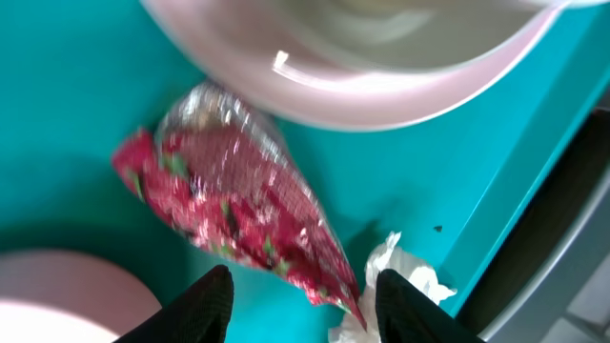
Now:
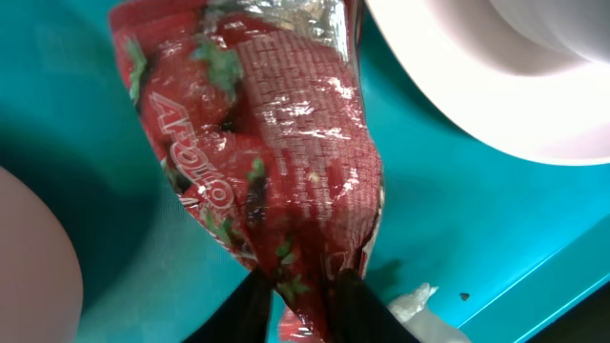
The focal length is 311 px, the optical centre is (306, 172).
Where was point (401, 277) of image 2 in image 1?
[381, 231]
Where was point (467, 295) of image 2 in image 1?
[440, 227]
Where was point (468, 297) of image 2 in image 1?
[442, 228]
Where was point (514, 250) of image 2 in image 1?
[462, 181]
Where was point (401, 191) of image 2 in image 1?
[349, 175]
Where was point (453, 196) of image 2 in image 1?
[389, 164]
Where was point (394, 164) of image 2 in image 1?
[334, 161]
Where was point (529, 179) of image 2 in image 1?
[443, 128]
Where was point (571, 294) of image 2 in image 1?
[519, 197]
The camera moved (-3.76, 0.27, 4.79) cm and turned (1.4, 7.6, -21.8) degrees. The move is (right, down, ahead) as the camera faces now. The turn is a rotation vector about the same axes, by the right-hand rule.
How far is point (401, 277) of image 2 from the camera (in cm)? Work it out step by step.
Match in image 1: (381, 231)
Lens distortion: small
With the camera's turn undone = (381, 231) rotated by (-1.4, -7.6, 21.8) degrees = (312, 253)
Parallax in x = 312 - 401 = -89 px
Pixels from centre = 312 - 306 = 6 px
Depth = (focal length · move right - pixels from centre · move ahead) / parallax = (311 · (-3.76) - 6 · 4.79) / (-89) = (-1169.36 - 28.74) / (-89) = -1198.1 / (-89) = 13.5 cm
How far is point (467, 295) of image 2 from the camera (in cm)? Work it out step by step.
Match in image 1: (440, 227)
Lens distortion: small
With the camera's turn undone = (440, 227) rotated by (-1.4, -7.6, 21.8) degrees = (365, 269)
Parallax in x = 365 - 467 = -102 px
Pixels from centre = 365 - 306 = 59 px
Depth = (focal length · move right - pixels from centre · move ahead) / parallax = (311 · (-3.76) - 59 · 4.79) / (-102) = (-1169.36 - 282.61) / (-102) = -1451.97 / (-102) = 14.2 cm
